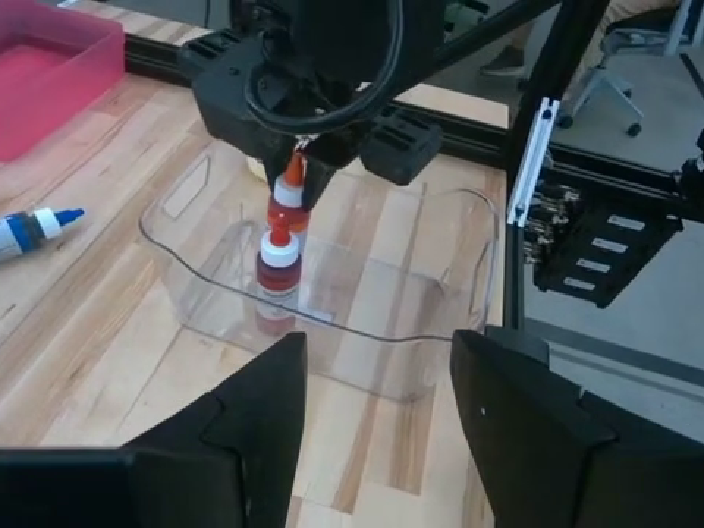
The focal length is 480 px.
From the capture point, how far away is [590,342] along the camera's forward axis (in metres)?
1.594

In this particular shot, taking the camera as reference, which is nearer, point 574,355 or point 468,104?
point 468,104

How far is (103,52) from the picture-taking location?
0.591 meters

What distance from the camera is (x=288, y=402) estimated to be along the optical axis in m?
0.081

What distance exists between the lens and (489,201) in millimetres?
579

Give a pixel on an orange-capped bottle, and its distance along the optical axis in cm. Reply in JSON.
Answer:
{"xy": [291, 201], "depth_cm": 36.0}

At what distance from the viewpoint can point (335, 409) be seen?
372 mm

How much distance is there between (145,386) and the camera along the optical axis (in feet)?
1.181

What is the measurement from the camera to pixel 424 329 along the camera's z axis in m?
0.439

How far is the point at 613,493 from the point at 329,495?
308mm

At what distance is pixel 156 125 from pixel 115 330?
12.33 inches

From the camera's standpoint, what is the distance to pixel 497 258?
52.1cm

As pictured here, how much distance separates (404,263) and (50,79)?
1.450ft

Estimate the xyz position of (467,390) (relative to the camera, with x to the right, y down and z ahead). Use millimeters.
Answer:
(23, 26, 96)

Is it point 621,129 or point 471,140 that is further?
point 621,129

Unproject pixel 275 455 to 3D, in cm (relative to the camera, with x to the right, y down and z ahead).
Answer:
(-1.2, 3.0, 7.3)

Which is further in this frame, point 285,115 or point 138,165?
point 138,165

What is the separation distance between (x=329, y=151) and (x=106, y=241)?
272 mm
